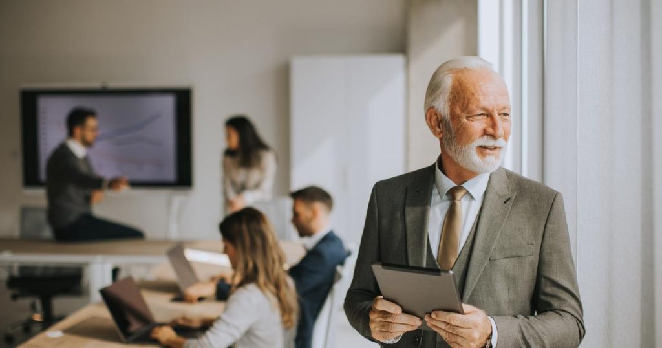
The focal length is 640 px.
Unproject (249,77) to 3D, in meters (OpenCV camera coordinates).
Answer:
(-0.88, -1.05, 6.96)

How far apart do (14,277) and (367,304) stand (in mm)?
4001

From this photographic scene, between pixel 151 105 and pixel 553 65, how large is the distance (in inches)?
223

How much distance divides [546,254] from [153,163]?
20.2 ft

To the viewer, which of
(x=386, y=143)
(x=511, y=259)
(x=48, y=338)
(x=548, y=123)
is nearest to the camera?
(x=511, y=259)

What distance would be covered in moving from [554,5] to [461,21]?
299cm

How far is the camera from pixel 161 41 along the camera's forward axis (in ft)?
23.1

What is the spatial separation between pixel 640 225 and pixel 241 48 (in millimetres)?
5983

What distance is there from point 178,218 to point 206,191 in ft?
1.44

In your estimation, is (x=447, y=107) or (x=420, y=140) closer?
(x=447, y=107)

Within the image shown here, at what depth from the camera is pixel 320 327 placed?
8.30 feet

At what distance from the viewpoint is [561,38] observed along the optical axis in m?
1.87

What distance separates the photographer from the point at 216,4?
6969mm

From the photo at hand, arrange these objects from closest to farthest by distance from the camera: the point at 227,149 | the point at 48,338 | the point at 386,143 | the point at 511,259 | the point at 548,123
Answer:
the point at 511,259
the point at 548,123
the point at 48,338
the point at 227,149
the point at 386,143

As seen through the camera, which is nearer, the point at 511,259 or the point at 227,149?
the point at 511,259

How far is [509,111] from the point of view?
54.9 inches

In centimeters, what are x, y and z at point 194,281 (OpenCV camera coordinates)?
(-70, 55, 330)

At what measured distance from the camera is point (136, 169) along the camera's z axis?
7066mm

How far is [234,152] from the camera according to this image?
5.09m

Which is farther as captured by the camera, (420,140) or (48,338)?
(420,140)

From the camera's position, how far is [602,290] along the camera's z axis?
5.20 feet

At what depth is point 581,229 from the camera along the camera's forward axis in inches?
66.3

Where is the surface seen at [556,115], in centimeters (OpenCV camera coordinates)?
(69, -18, 196)
